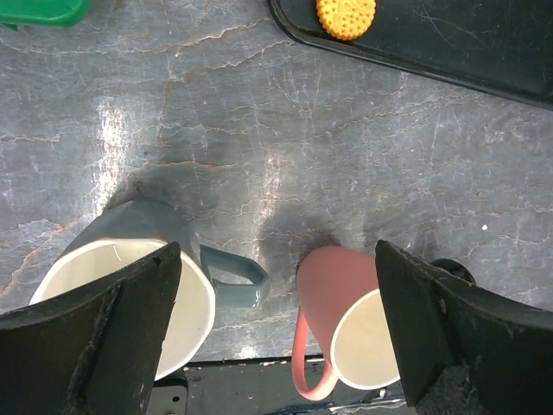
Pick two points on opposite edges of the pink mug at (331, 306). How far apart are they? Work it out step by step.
True size: about 11.1 cm
Endpoints: (320, 248), (347, 384)
Size in pixels = sqrt((347 - 320)^2 + (384 - 248)^2) = 139 px
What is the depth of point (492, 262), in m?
0.389
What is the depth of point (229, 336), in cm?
31.3
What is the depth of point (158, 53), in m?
0.237
